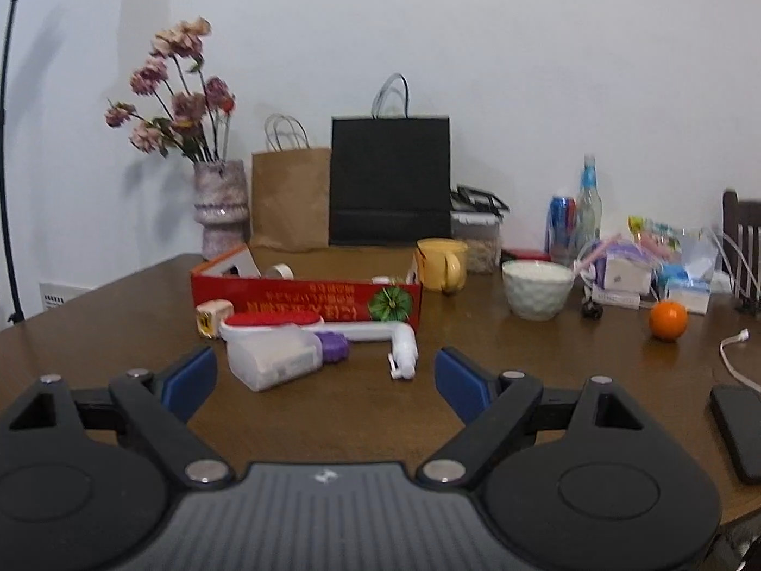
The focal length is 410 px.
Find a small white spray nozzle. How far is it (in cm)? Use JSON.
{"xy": [403, 351], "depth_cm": 43.1}
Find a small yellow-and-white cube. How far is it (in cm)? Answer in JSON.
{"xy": [210, 319], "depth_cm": 51.2}
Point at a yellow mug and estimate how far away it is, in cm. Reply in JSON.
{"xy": [444, 264], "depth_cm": 69.6}
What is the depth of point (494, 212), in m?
0.80
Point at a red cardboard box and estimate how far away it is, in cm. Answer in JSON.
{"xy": [305, 297], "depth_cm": 54.8}
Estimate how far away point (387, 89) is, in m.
0.89
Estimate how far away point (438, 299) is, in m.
0.67
